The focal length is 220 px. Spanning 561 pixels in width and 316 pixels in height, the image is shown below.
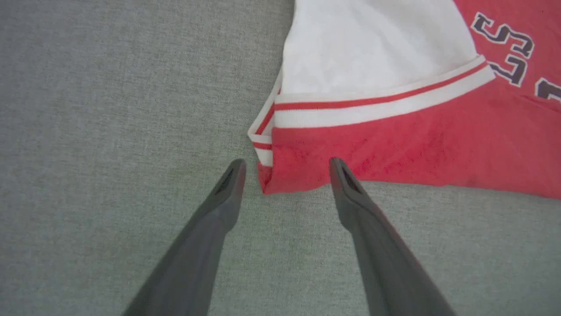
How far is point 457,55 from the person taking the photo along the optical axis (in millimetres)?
137

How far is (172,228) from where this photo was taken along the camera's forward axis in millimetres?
125

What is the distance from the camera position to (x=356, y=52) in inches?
5.25

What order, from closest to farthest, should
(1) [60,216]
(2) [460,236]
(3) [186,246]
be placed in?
(3) [186,246] < (1) [60,216] < (2) [460,236]

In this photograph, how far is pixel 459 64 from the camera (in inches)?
5.45

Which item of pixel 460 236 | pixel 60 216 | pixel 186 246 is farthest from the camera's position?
pixel 460 236

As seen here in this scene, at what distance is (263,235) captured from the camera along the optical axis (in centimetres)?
13.3

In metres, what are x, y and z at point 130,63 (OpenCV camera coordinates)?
(-0.091, -0.053, 0.128)

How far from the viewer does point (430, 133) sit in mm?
139

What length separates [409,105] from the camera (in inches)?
5.34

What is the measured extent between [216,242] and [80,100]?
0.13 meters

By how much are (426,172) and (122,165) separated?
0.623ft

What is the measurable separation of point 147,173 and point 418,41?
0.19 metres

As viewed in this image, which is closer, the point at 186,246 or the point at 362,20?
the point at 186,246

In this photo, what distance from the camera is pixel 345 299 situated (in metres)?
0.14

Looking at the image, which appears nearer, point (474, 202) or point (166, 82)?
point (166, 82)

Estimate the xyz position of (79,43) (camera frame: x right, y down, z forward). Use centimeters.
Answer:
(-12.3, -6.6, 12.5)

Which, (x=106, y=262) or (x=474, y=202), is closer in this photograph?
(x=106, y=262)

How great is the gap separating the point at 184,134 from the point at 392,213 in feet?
0.47

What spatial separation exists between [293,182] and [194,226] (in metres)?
0.07

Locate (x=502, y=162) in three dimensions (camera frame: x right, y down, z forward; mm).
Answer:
(162, 8, 149)

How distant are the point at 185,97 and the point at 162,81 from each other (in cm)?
1.7

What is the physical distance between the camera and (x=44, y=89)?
0.12 meters
